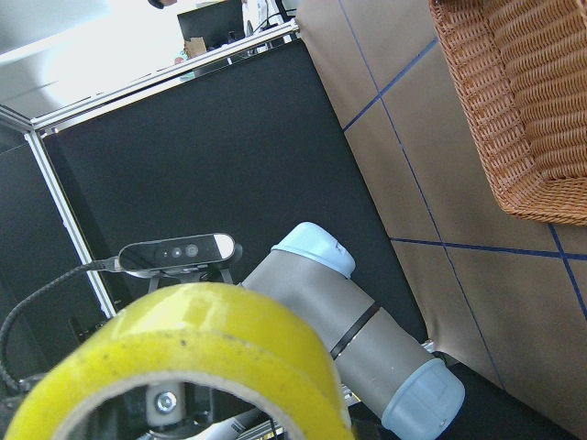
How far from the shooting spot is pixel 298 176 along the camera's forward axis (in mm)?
1405

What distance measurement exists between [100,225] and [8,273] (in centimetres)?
30.1

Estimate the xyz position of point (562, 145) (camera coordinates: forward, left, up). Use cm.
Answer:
(55.2, -35.0, 9.6)

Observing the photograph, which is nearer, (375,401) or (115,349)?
(115,349)

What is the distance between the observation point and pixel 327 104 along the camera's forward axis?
1.415 meters

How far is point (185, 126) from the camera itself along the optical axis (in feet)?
4.507

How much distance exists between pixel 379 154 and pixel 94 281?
93.2 cm

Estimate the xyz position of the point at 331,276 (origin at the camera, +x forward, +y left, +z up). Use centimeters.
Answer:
(40.7, -3.5, -5.5)

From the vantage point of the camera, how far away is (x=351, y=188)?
141.8 cm

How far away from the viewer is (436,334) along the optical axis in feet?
4.497

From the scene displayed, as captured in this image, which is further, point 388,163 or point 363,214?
point 363,214

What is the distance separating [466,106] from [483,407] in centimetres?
77.5

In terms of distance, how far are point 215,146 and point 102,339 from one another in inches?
51.04

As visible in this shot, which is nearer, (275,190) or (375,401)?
(375,401)

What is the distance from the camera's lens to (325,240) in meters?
0.433

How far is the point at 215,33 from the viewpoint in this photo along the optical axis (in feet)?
7.131

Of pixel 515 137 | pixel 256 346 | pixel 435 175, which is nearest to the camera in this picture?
pixel 256 346

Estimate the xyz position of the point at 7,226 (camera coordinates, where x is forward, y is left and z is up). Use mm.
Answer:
(1299, 881, -25)

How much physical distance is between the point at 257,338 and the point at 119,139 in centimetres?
137.5

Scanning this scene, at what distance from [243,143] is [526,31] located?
974mm

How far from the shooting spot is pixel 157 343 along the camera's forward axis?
0.406 ft

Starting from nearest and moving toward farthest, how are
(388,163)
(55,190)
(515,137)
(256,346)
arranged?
(256,346), (515,137), (388,163), (55,190)

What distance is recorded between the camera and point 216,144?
138.3 cm
